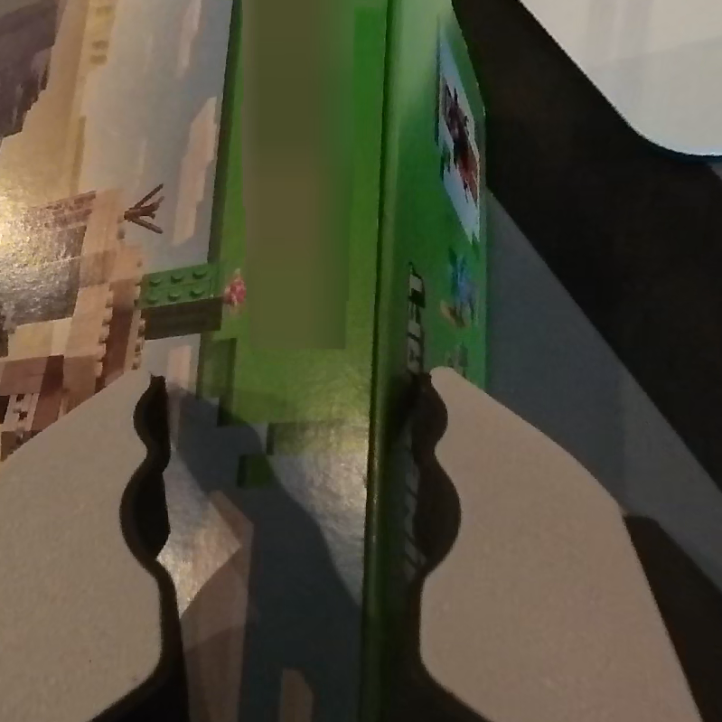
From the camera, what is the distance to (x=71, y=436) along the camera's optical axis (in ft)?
0.337

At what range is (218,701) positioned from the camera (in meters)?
0.117

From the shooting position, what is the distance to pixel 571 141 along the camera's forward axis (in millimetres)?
232

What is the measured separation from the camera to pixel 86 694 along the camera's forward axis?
0.213 feet

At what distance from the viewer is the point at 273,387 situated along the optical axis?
0.133 meters

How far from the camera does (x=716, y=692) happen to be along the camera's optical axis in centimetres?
7.2

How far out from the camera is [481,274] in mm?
212

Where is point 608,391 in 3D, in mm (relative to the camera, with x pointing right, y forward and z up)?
(65, 203, -10)

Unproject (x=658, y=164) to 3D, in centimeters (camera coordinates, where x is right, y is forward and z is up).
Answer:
(8.2, 22.0, 5.3)

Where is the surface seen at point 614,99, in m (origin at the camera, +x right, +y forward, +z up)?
(0.071, 0.228, 0.074)

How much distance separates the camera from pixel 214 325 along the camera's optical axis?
14.2cm

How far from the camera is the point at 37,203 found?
0.554 feet
